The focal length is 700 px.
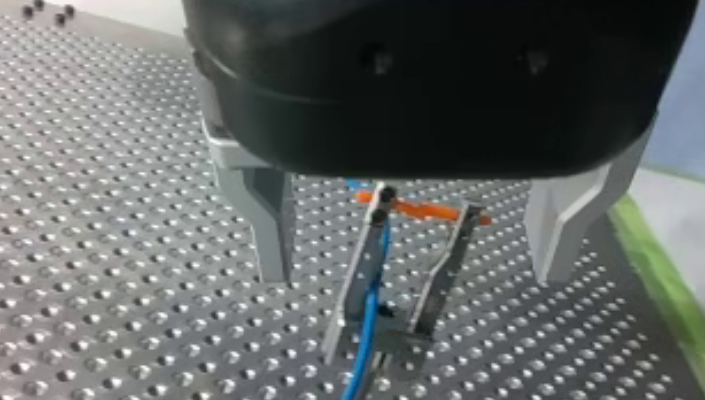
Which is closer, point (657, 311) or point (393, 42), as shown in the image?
point (393, 42)

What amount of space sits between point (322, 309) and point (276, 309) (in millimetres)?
28

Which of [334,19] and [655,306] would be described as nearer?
[334,19]

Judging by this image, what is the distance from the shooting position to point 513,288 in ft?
1.576

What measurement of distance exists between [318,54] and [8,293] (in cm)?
32.2

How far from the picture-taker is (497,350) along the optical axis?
0.415m

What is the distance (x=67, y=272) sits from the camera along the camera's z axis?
0.376m

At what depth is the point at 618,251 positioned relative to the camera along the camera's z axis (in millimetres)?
576

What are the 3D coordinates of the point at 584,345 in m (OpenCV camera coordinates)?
(0.149, 0.094, 0.444)

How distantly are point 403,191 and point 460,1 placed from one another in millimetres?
486

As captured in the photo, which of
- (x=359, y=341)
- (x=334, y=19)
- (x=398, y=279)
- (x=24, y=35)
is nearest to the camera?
(x=334, y=19)

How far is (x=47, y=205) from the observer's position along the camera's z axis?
42.5 cm

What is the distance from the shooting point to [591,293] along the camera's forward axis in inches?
19.88

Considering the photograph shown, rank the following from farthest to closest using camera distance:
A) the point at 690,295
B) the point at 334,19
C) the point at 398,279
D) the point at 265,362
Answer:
the point at 690,295 → the point at 398,279 → the point at 265,362 → the point at 334,19

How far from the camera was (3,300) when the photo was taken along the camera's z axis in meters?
0.347

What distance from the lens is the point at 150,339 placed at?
350 millimetres

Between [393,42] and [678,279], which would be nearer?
[393,42]

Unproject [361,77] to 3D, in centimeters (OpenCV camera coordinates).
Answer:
(0.1, -1.5, 8.5)

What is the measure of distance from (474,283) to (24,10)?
0.505 metres

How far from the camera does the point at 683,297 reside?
536mm

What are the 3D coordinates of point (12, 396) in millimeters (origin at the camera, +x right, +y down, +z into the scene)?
(-145, 84, 299)

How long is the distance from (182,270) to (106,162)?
125mm

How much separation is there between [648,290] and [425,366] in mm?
239
